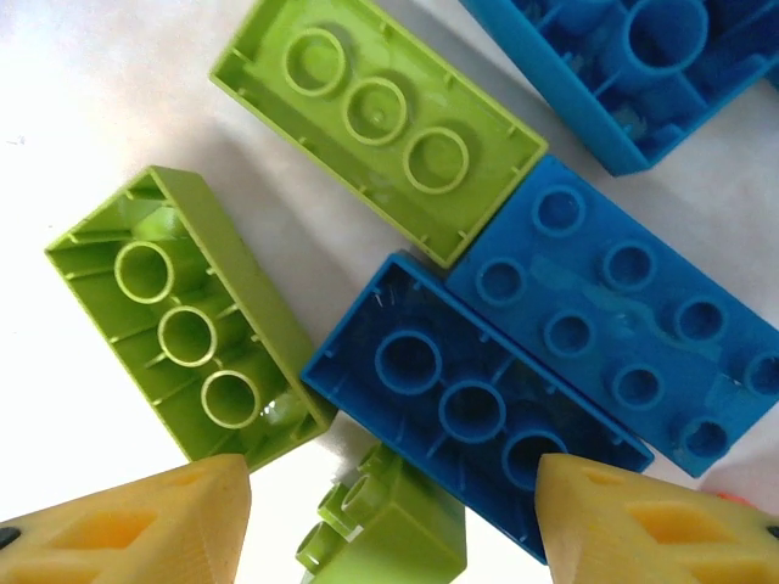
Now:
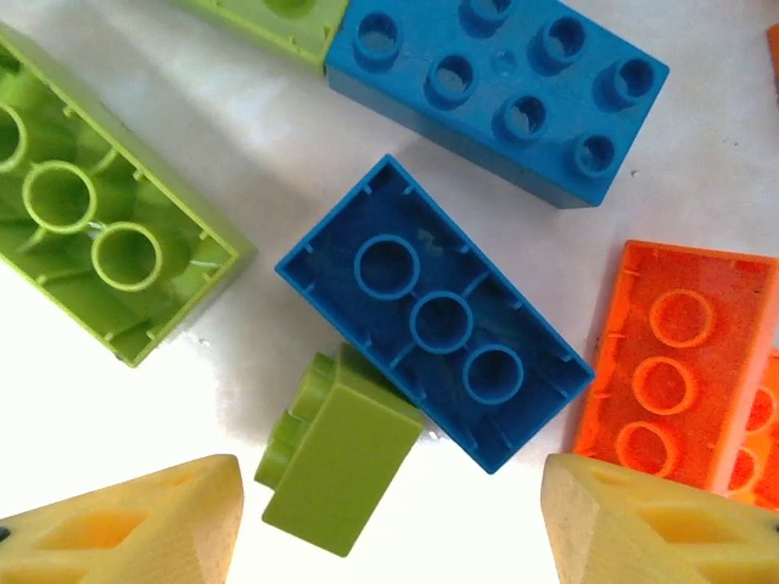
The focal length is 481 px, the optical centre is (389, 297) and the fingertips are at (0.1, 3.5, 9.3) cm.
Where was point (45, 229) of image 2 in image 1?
[168, 356]
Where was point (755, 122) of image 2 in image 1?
out of view
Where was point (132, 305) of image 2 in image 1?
[227, 440]
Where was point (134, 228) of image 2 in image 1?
[241, 377]
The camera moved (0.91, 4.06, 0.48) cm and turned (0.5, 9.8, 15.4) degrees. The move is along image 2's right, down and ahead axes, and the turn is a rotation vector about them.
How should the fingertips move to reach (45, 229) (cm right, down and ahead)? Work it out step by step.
In image 1: (168, 356)
Lens distortion: small
Without the rotation = (168, 356) rotated by (-0.5, -9.8, -15.4) degrees = (87, 440)
Disparity in y = 440 − 229 = 211 px
Pixels from centre = 440 − 297 = 143 px
Depth = (focal length × move down − pixels from centre × move ahead) ÷ disparity = (481 × 4.06 − 143 × 0.48) ÷ 211 = (1952.86 − 68.64) ÷ 211 = 1884.22 ÷ 211 = 8.9 cm
Right of the camera = (x − centre x) × depth ÷ focal length = (45 − 389) × 8.9 ÷ 481 = -6.4 cm
Down from the camera = (y − centre y) × depth ÷ focal length = (229 − 297) × 8.9 ÷ 481 = -1.3 cm
Offset = (right, down, depth) − fingertips = (-6.4, -1.3, 8.9) − (0.1, 3.5, 9.3) = (-6.5, -4.8, -0.4) cm
Between the fingers? no
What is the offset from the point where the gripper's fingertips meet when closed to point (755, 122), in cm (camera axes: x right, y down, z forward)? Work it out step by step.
In image 1: out of view, so can't triangulate
Depth ≈ 11.8 cm
Right of the camera ≈ 9.1 cm
Down from the camera ≈ -4.4 cm
Offset = (right, down, depth) − fingertips = (9.1, -4.4, 11.8) − (0.1, 3.5, 9.3) = (9.0, -7.9, 2.5) cm
Between the fingers? no
